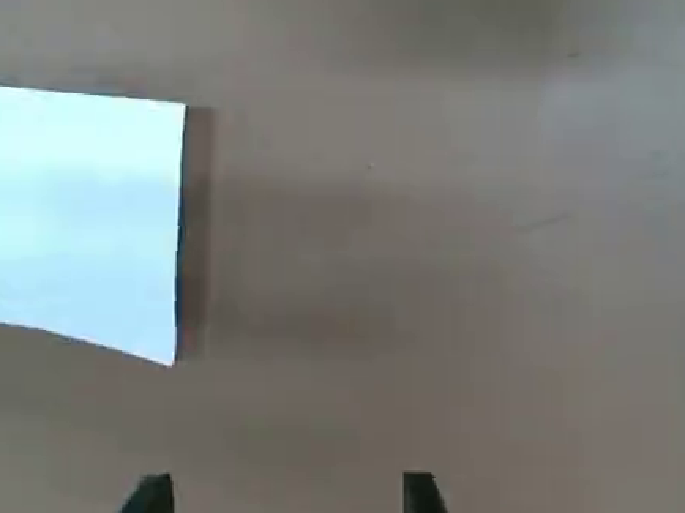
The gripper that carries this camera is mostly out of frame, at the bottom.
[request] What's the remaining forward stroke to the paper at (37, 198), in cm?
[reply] 37.1
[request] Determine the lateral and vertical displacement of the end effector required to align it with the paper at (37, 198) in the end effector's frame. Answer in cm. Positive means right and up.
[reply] [-23.7, 8.1]
